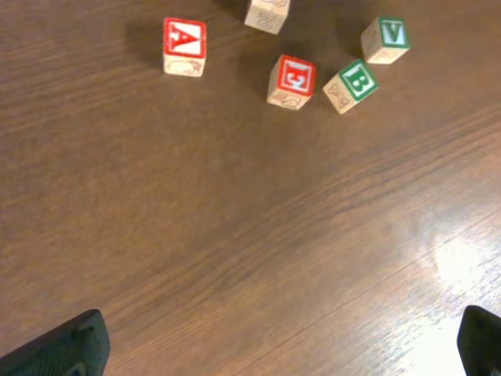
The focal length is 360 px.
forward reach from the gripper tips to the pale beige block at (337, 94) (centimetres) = 25.6
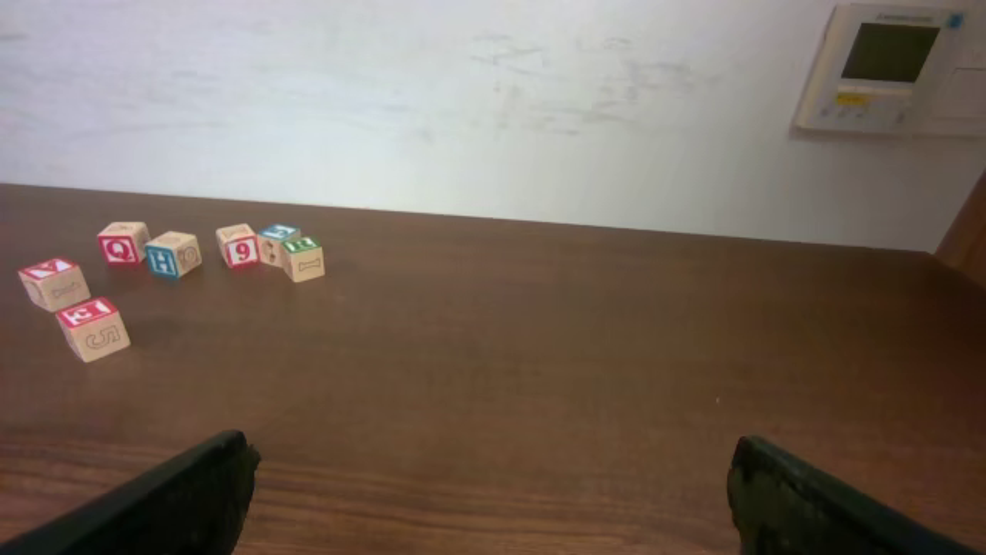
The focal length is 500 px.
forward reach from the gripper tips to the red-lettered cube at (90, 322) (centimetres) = 22.8
